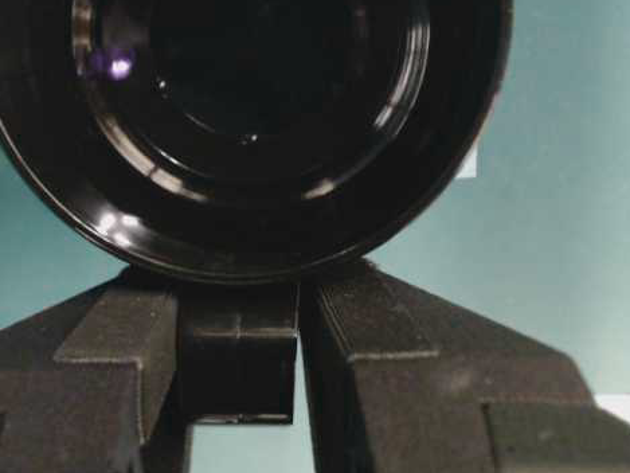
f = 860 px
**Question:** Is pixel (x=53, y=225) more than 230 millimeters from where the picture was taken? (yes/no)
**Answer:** no

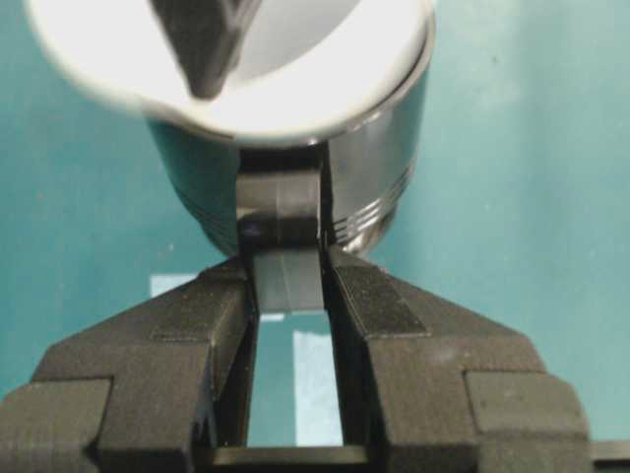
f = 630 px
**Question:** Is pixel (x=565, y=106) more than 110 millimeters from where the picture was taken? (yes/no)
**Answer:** yes

